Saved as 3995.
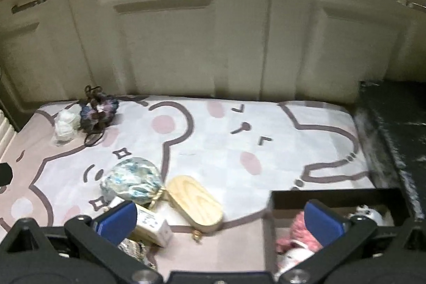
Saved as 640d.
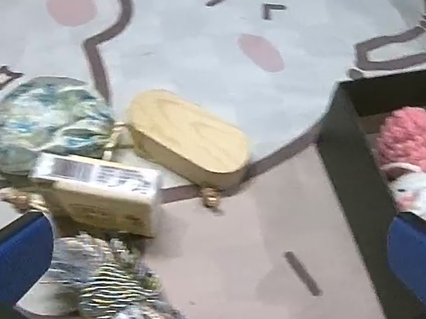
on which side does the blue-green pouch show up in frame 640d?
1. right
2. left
2
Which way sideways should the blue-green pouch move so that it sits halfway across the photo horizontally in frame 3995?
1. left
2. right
2
